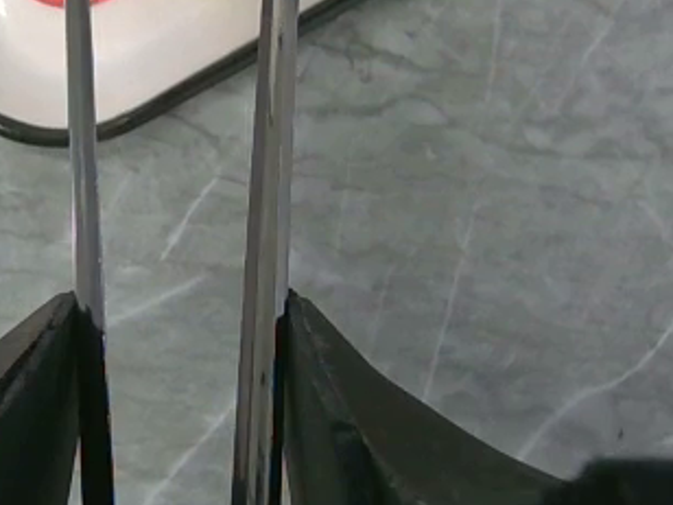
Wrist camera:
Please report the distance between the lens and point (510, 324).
About 300 millimeters from the camera.
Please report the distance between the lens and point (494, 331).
About 299 millimeters from the camera.
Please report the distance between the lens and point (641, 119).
About 298 millimeters from the camera.
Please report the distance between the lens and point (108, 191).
About 264 millimeters from the camera.
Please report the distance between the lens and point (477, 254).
About 293 millimeters from the camera.
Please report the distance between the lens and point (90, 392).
About 145 millimeters from the camera.
